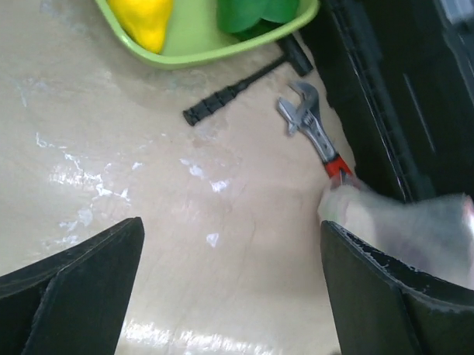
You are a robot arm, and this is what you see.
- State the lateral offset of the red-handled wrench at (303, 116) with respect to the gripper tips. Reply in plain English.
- Relative to the jaws, the side-to-side position of the red-handled wrench at (303, 116) is 8.9 centimetres right.
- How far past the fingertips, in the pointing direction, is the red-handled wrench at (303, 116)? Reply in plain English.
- The gripper's remaining advance to be level with the red-handled wrench at (303, 116) is 30.2 centimetres.
